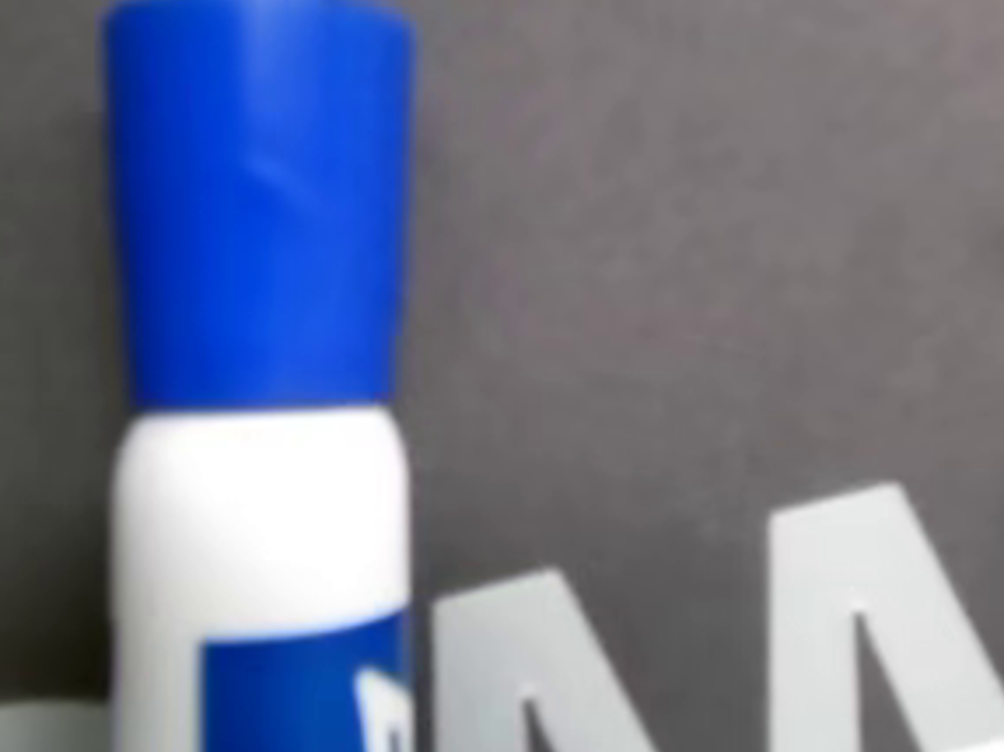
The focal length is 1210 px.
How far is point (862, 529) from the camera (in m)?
0.085
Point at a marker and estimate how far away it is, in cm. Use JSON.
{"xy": [257, 85], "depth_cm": 6.4}
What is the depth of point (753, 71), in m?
0.084
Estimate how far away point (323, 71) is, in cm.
6.5
